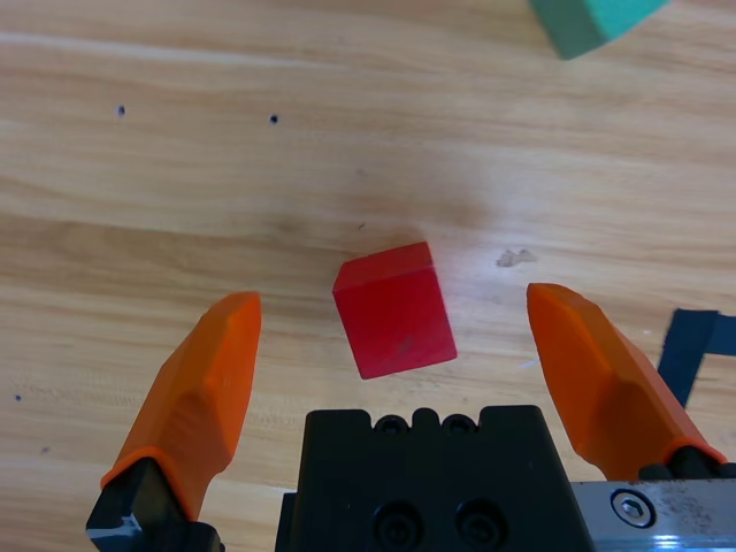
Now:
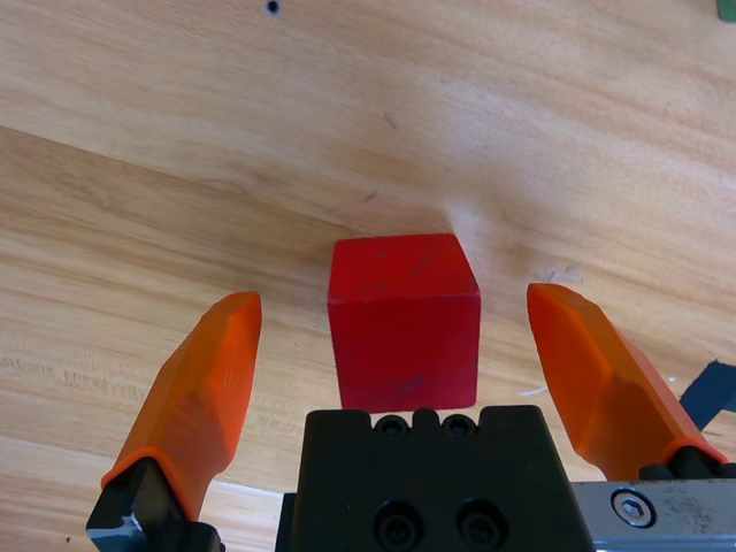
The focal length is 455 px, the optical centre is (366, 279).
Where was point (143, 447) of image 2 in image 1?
on the gripper
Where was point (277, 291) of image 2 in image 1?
[307, 309]
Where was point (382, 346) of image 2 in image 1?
[375, 316]
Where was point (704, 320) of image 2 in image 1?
[652, 274]
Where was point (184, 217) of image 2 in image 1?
[236, 266]
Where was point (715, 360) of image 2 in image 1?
[678, 308]
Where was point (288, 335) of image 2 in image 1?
[322, 345]
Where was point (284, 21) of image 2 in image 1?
[282, 124]
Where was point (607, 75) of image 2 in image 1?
[502, 109]
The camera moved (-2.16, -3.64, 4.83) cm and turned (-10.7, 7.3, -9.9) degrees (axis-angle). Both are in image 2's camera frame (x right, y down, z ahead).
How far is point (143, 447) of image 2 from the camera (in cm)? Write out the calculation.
Same point in image 1: it moves with the camera, so can't triangulate
Depth by eye ≈ 8.0 cm
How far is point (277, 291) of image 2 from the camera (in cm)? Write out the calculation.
Same point in image 1: (307, 309)
Lens distortion: small
Without the rotation = (307, 309) rotated by (10.7, -7.3, 9.9) degrees = (249, 208)
Shift in y = 208 - 291 = -83 px
Pixels from centre = 208 - 279 = -71 px
Depth = (focal length · move down - pixels from centre · move ahead) / shift = (455 · (-3.64) - (-71) · 4.83) / (-83) = (-1656.2 - (-342.93)) / (-83) = -1313.27 / (-83) = 15.8 cm
